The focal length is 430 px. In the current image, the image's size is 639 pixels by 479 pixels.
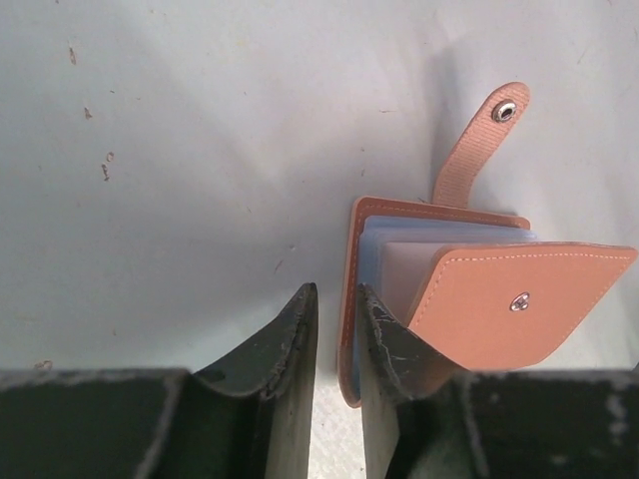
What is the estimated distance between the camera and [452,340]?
0.148 metres

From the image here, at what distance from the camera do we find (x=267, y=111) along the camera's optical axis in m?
0.144

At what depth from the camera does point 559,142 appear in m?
0.223

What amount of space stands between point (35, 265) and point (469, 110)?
0.568 ft

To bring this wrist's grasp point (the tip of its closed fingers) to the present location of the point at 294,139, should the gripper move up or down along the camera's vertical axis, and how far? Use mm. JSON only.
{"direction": "up", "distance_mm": 53}

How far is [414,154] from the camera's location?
0.176 meters

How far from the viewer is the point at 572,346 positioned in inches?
9.73

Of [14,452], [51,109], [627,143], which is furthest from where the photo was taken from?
[627,143]

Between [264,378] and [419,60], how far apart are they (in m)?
0.149

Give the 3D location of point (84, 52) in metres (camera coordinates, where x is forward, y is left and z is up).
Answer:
(0.119, 0.063, 0.051)

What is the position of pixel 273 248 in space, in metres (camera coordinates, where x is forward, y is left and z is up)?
(0.150, 0.016, -0.003)

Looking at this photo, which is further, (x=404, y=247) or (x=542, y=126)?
(x=542, y=126)

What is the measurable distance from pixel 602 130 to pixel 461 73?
119 mm

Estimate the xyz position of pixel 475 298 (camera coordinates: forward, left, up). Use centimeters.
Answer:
(13.6, -5.1, -1.9)

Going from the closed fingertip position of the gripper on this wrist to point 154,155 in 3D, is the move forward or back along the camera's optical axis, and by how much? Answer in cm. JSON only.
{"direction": "back", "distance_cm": 2.0}

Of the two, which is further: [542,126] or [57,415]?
[542,126]

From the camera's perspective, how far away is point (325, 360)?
0.165 metres

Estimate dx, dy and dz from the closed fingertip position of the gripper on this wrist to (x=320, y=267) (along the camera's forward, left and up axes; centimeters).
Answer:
(1.1, 0.5, 0.8)

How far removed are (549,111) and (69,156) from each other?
0.710 feet

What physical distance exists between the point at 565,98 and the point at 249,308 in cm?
20.0

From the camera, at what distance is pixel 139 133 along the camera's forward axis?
12.7cm

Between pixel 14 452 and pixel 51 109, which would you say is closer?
pixel 14 452

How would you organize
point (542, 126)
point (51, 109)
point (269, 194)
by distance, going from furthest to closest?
point (542, 126) → point (269, 194) → point (51, 109)

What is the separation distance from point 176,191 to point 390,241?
7.6 centimetres

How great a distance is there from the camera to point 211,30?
0.438 ft

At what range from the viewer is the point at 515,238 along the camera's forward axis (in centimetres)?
19.1

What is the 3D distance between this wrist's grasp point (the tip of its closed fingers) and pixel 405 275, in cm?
2.8
